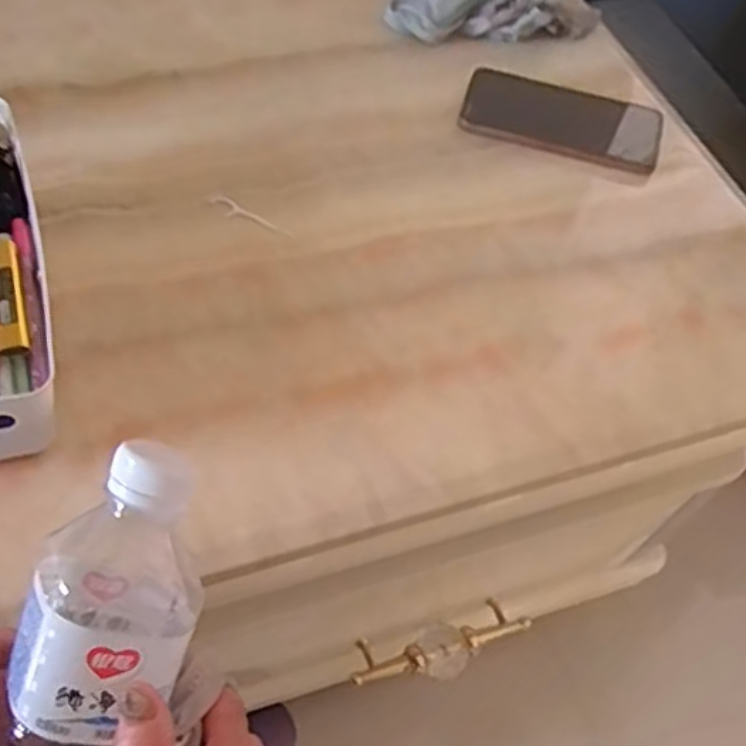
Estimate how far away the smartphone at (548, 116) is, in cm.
72.1
